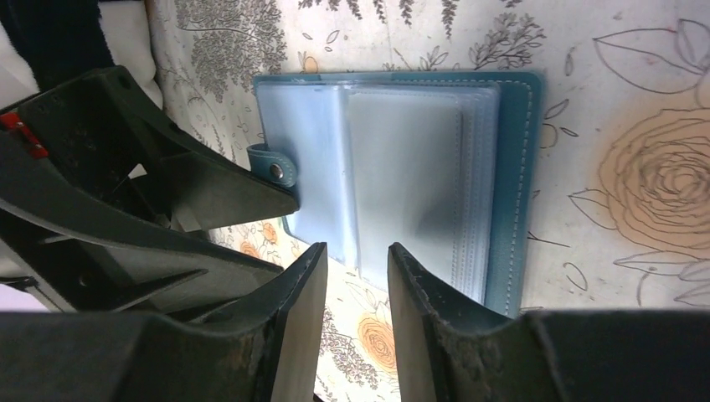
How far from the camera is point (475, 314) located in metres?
0.07

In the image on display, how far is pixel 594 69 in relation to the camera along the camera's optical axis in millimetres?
100

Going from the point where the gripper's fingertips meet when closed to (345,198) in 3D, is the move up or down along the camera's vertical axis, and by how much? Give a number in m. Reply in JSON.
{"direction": "up", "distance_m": 0.022}

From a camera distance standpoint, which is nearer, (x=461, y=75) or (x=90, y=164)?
(x=461, y=75)

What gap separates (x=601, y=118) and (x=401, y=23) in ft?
0.25

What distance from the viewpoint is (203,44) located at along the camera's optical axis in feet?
0.81

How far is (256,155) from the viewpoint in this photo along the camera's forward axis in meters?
0.21

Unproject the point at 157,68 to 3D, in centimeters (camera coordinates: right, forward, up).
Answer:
(-17.8, 31.8, 12.1)

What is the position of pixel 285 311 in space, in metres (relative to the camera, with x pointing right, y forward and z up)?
(-0.016, 0.077, -0.023)

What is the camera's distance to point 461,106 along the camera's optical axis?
129 mm

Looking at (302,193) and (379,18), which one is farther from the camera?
(302,193)

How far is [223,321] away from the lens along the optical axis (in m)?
0.07

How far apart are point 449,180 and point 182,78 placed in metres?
0.25

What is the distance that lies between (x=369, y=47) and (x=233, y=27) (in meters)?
0.11

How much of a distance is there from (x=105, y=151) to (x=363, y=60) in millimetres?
137

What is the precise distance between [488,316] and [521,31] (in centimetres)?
8.7

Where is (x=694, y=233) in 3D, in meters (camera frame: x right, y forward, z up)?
(0.091, 0.097, -0.008)

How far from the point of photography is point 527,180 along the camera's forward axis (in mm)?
123

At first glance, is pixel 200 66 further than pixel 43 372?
Yes

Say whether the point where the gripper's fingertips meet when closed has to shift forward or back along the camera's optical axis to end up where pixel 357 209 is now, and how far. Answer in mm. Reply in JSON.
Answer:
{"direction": "forward", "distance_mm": 37}

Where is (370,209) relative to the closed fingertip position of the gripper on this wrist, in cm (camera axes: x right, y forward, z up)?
(0.7, 2.9, 1.6)

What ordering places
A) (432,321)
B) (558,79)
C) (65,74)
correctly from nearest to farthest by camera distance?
(432,321), (558,79), (65,74)

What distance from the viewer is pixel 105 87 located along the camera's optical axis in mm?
176

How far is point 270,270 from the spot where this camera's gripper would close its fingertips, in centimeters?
4.2

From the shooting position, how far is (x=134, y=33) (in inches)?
11.09

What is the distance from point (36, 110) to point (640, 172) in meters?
0.22

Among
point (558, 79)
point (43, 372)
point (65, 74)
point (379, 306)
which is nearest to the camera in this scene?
point (43, 372)
